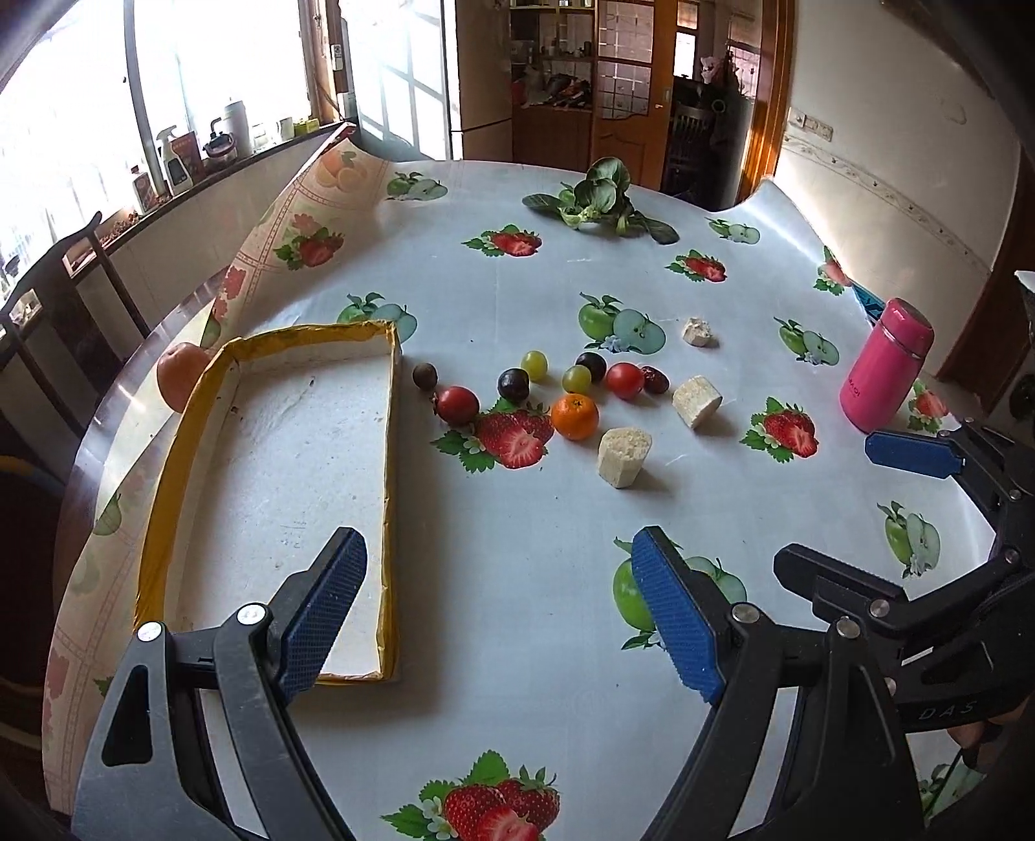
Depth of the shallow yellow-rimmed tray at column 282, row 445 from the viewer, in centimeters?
About 30.0 cm.
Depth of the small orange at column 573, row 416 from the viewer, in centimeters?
About 28.6 cm.
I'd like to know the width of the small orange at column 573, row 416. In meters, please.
About 0.036 m.
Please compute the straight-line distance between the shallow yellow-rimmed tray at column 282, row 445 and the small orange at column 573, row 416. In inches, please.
About 9.4 in.
